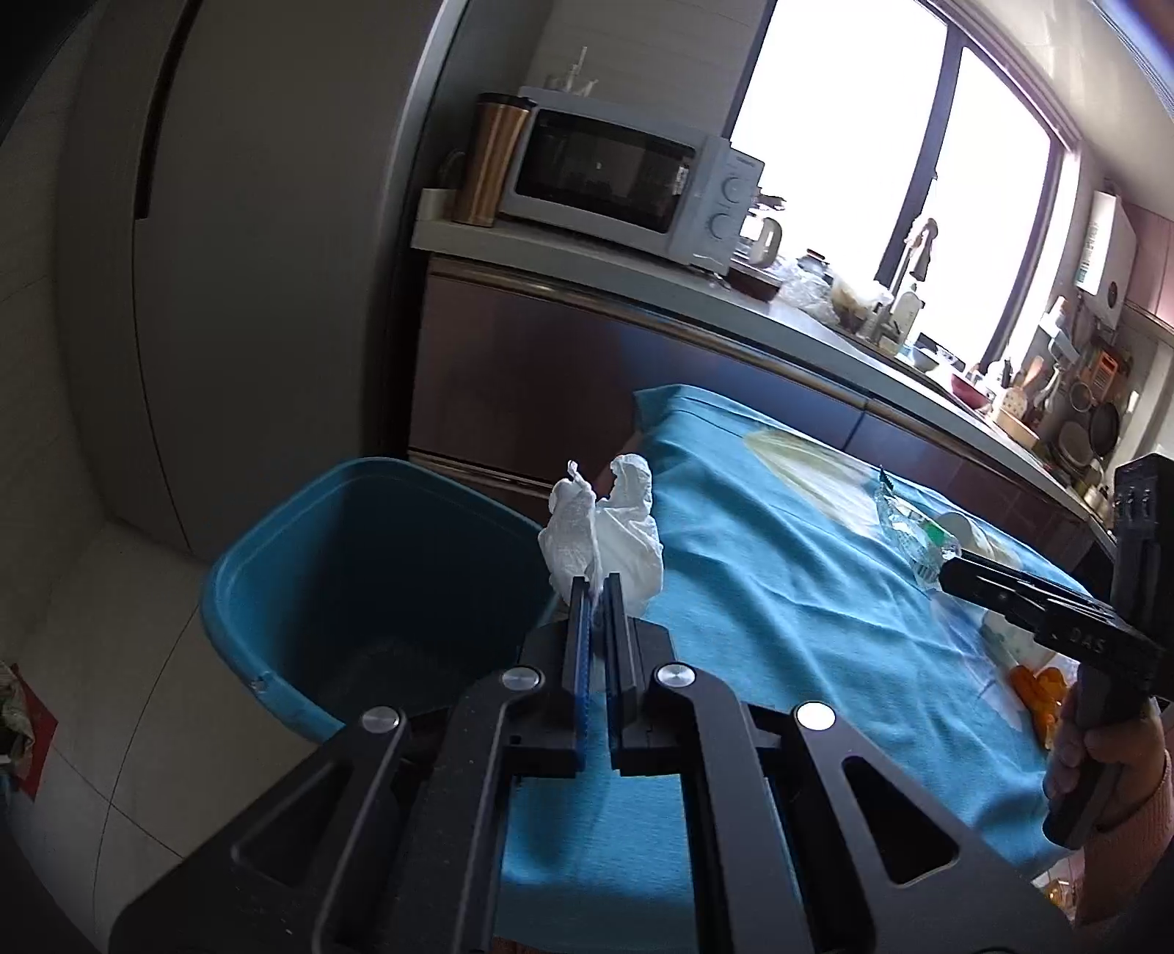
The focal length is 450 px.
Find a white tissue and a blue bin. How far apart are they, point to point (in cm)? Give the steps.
White tissue: pixel (588, 538), depth ≈ 13.2 cm
Blue bin: pixel (389, 584), depth ≈ 35.7 cm
Offset in the image plane ≈ 19.1 cm
Depth offset = 35.7 - 13.2 = 22.5 cm
Total distance = sqrt(offset in the image plane^2 + depth offset^2) = sqrt(19.1^2 + 22.5^2) = 29.5 cm
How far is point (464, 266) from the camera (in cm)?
55.2
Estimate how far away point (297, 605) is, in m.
0.281
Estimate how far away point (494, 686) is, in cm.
7.5
